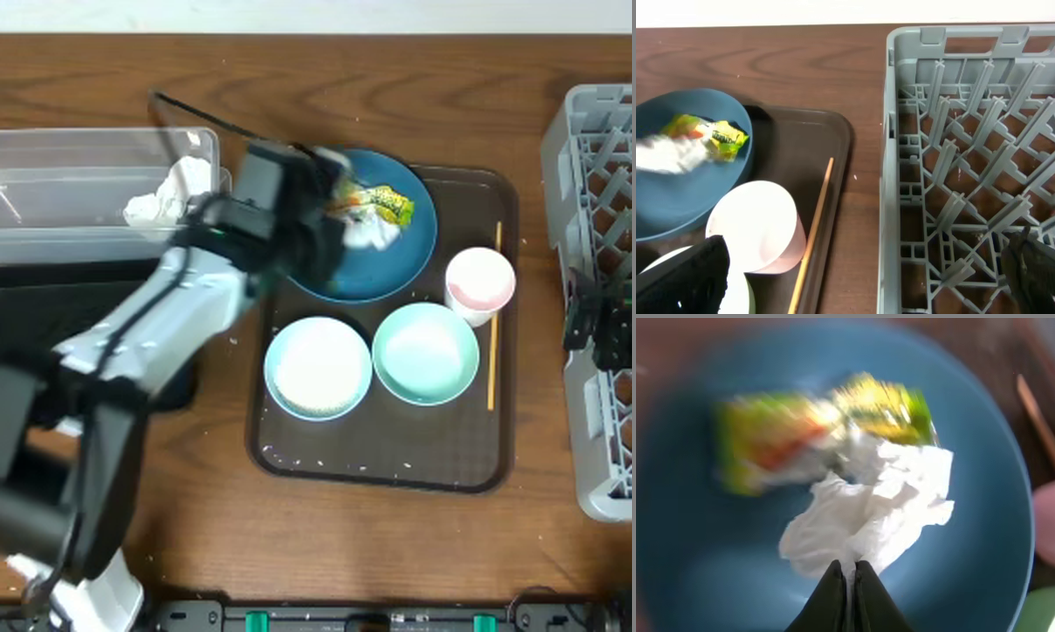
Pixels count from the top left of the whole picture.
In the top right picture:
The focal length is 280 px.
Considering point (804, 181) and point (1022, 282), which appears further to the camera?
point (804, 181)

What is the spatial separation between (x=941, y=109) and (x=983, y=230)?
5.15 inches

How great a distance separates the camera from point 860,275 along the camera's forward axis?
28.8 centimetres

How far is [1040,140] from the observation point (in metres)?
0.336

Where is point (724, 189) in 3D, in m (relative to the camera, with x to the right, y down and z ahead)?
(-0.145, 0.039, 0.350)

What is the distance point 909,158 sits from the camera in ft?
1.094

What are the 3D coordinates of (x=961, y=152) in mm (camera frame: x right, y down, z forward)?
(143, -6, 341)

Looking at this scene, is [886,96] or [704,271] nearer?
[704,271]

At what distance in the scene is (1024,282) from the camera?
0.250 feet

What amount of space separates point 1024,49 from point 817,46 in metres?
0.312

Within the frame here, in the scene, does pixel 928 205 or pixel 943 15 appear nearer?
pixel 928 205

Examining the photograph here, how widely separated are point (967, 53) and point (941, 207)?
0.661 feet

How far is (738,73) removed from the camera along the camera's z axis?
1.536 feet

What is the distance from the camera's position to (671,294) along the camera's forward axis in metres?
0.071

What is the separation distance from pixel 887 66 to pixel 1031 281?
26.0 cm

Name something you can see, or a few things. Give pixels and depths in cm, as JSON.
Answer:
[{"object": "grey dishwasher rack", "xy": [1003, 131], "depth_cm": 33.8}]

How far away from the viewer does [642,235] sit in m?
0.305

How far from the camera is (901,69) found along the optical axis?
367 mm
